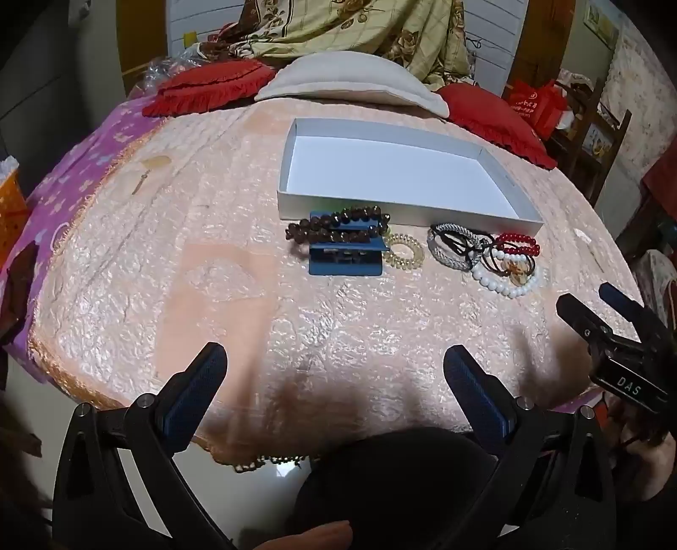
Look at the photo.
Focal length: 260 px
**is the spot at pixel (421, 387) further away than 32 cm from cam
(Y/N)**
N

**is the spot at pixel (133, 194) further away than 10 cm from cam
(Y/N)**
Y

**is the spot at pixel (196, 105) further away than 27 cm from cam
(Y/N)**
Y

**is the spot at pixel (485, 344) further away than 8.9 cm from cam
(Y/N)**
Y

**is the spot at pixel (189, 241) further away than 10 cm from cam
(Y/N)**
Y

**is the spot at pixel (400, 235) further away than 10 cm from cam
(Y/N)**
Y

